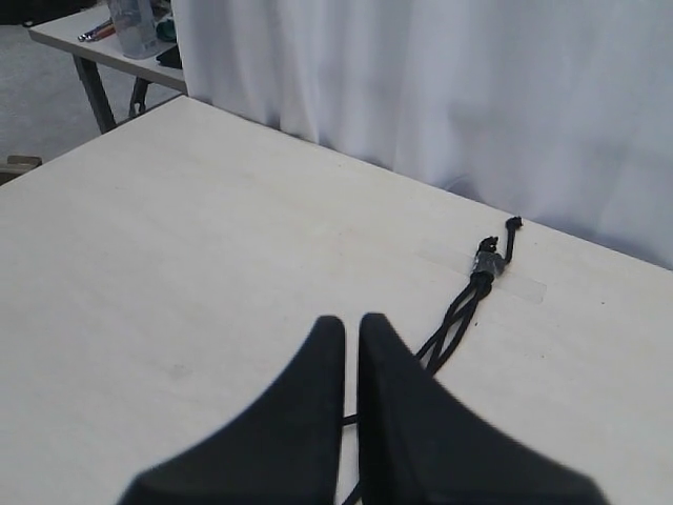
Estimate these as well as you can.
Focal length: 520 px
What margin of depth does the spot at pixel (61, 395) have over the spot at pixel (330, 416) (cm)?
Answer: 37.5
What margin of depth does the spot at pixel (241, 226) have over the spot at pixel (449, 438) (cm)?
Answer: 55.5
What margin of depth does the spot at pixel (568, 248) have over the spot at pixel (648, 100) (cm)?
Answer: 10.4
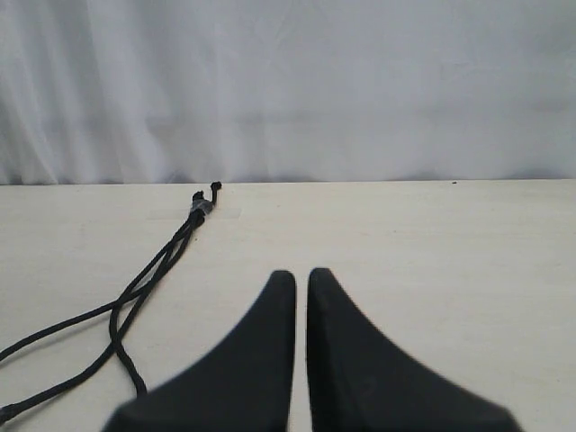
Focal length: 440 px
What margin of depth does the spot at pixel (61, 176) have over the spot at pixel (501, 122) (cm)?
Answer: 16.1
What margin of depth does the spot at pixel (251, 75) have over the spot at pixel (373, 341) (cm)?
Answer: 60.0
